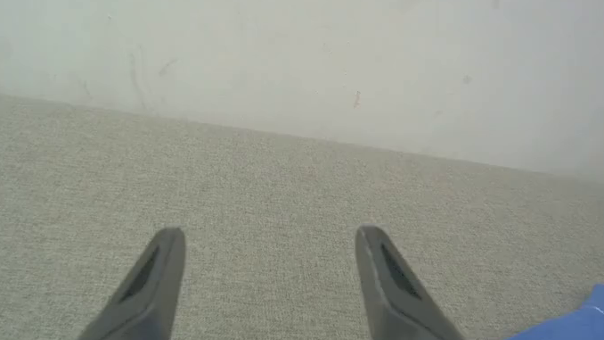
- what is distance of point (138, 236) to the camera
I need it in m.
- 0.247 m
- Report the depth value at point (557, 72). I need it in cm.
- 54.8 cm
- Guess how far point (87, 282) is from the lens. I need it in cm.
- 21.1 cm
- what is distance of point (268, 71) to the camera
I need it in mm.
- 530 mm
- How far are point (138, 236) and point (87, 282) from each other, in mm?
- 42 mm
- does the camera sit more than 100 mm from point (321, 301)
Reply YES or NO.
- YES
